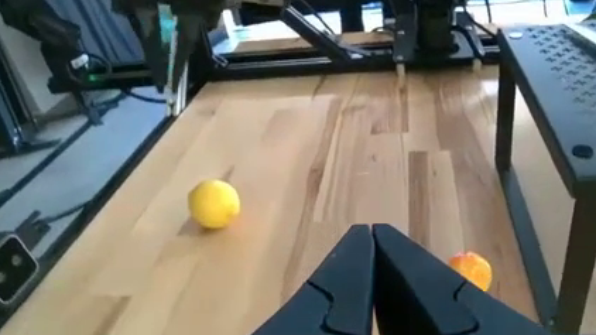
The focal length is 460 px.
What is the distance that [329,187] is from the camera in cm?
45.6

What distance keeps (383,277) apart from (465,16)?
684 mm

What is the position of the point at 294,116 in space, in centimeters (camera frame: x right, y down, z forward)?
(-0.3, -6.6, 59.5)

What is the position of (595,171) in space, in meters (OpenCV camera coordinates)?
(0.138, 0.002, 0.203)

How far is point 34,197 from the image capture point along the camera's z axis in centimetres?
216.3

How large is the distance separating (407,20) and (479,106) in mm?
282

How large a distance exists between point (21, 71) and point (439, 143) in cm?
285.7

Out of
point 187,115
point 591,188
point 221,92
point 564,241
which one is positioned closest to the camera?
point 591,188

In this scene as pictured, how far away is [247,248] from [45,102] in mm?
2939

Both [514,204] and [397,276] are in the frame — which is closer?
[397,276]

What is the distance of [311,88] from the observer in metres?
0.658

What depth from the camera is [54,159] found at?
8.021ft

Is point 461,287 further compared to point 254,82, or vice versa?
point 254,82

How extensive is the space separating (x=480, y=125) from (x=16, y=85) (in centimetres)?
285.2

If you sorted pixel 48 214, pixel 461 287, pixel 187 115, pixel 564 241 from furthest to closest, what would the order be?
pixel 187 115
pixel 48 214
pixel 564 241
pixel 461 287

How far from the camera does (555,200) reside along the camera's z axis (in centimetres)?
38.4

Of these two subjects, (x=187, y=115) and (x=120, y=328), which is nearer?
(x=120, y=328)

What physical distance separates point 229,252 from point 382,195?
14.8 centimetres

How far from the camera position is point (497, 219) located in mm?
377

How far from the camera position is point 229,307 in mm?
352

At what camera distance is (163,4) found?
1.050 feet

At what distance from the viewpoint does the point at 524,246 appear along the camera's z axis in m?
0.346

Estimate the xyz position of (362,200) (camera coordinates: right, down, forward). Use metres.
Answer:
(0.061, 0.030, 0.430)
